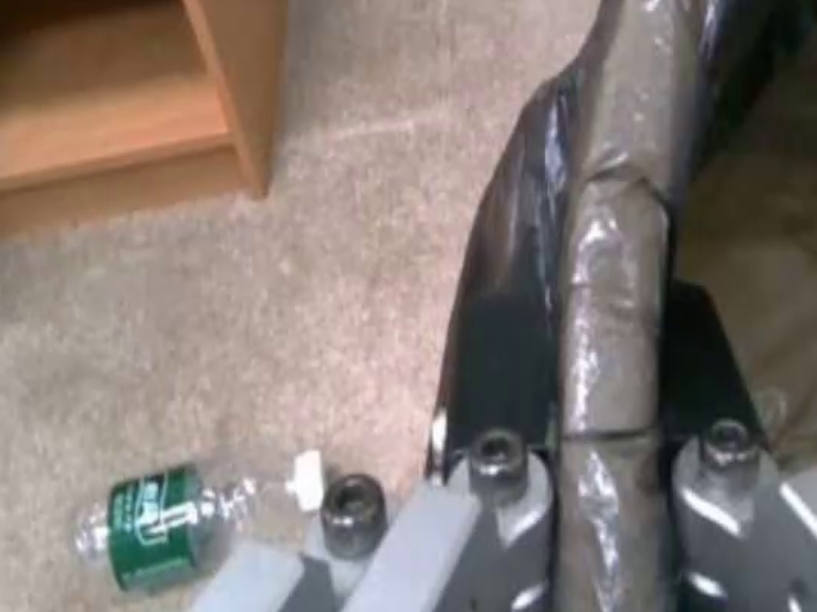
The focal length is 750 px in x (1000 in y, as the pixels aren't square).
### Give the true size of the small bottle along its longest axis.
About 13.4 cm.

